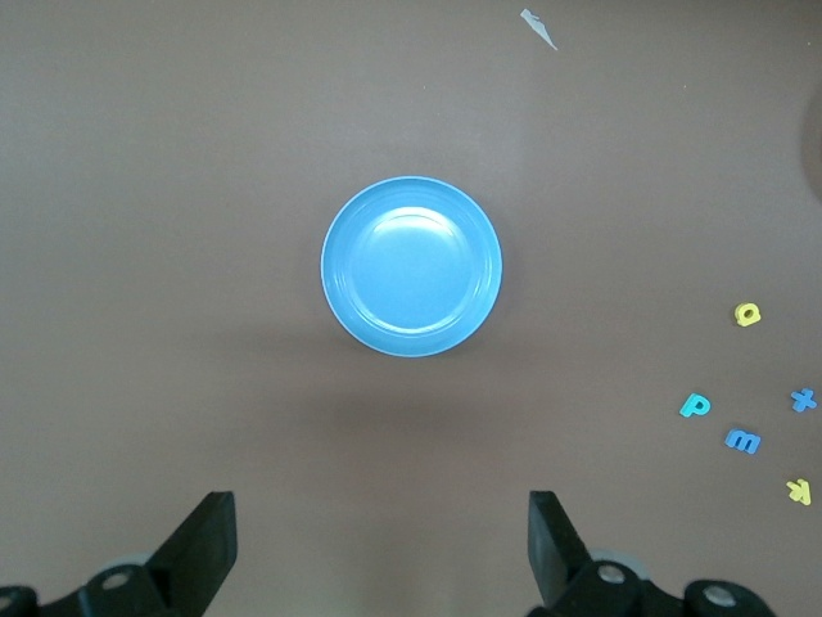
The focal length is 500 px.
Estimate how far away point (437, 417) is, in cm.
59.9
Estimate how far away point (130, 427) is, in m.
0.593
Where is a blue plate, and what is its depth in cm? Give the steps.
Location: (412, 257)
Endpoints: (330, 306), (491, 226)
Size in the image = sqrt((491 - 330)^2 + (306 - 226)^2) = 180 px
Real size: about 19.6 cm
Depth = focal length * real size / size in the image = 500 * 19.6 / 180 = 54.4 cm
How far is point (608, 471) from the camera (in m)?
0.615
